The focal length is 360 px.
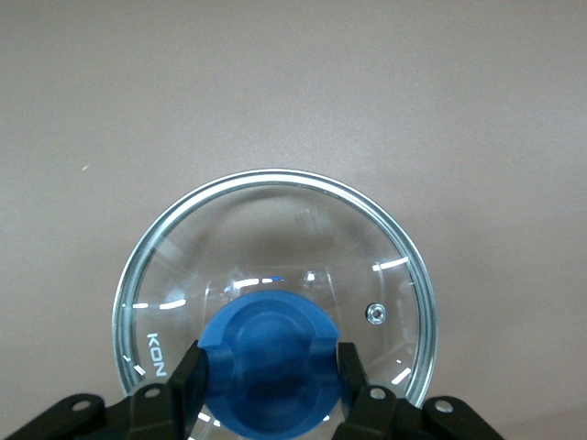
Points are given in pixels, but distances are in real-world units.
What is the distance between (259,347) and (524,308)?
0.217m

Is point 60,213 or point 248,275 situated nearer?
point 248,275

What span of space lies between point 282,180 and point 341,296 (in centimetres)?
8.2

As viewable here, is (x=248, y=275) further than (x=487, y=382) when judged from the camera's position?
No

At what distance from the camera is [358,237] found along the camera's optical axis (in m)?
0.217

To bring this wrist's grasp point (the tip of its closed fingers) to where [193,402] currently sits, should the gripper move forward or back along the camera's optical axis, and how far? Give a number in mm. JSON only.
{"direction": "back", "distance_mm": 31}

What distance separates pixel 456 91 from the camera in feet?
0.809

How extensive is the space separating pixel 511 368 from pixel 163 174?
287mm

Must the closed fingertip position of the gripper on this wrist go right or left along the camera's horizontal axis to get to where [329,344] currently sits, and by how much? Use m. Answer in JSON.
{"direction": "right", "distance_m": 0.024}

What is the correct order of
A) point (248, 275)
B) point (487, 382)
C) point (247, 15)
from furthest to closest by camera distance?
point (487, 382) → point (247, 15) → point (248, 275)

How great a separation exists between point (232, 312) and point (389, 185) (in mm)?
154

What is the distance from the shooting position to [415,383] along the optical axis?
17.4cm

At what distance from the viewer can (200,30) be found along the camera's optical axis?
0.240 m

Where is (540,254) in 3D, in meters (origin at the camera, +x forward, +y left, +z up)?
(0.255, -0.177, -0.022)

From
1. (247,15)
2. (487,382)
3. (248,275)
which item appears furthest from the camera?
(487,382)

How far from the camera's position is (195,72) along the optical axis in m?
0.241

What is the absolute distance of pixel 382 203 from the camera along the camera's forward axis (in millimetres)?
250

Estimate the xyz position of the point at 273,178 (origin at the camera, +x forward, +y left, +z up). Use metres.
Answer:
(0.190, 0.012, 0.024)

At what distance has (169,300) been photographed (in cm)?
21.3

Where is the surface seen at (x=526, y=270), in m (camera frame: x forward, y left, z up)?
(0.256, -0.167, -0.034)

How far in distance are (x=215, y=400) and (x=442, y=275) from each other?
7.30 inches

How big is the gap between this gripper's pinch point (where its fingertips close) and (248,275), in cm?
6.5

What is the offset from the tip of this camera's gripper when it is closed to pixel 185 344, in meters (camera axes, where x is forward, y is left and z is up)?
(0.053, 0.058, -0.012)

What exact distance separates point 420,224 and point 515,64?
0.425ft

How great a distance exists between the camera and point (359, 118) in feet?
0.806

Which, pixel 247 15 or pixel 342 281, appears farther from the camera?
pixel 247 15

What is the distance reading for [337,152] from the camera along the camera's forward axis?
247 mm
